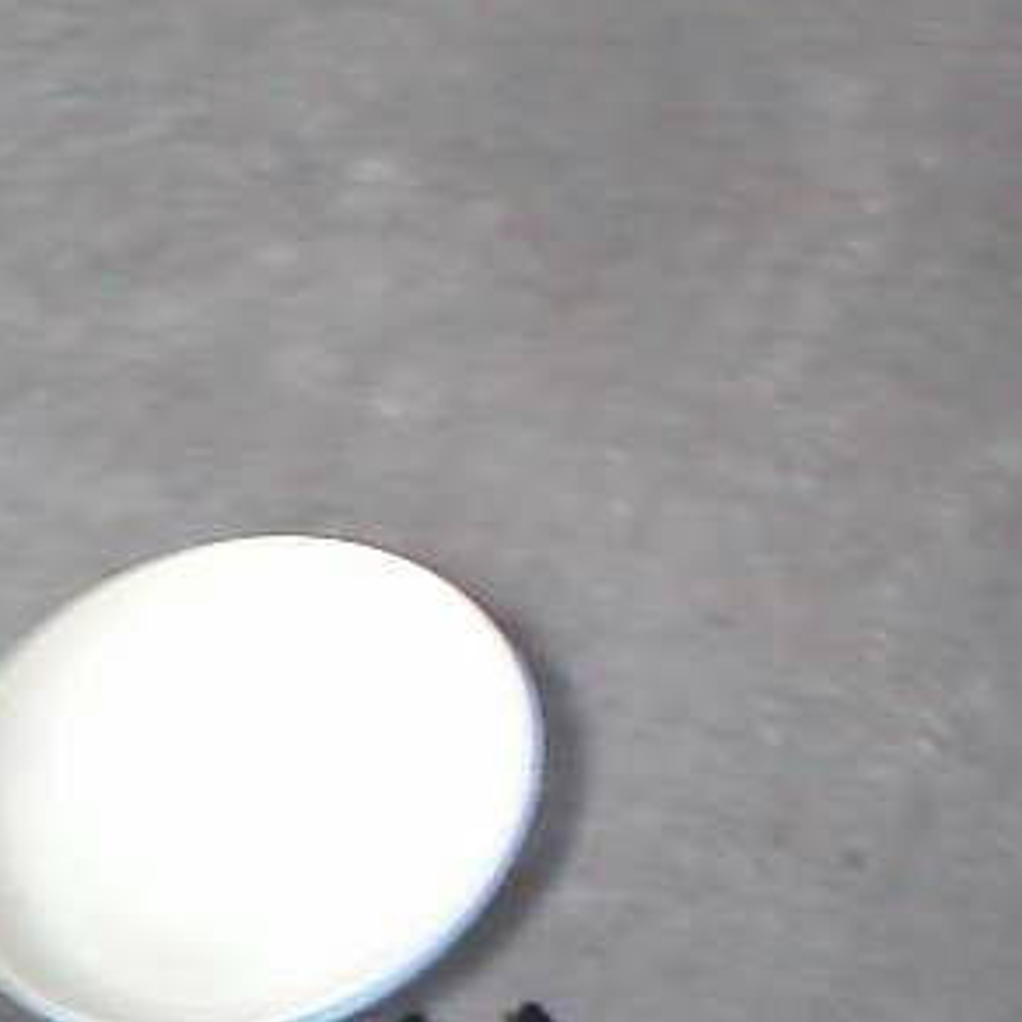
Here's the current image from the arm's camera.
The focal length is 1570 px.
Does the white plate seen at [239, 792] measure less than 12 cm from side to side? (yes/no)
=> No
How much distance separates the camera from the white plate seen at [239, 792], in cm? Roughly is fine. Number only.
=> 55
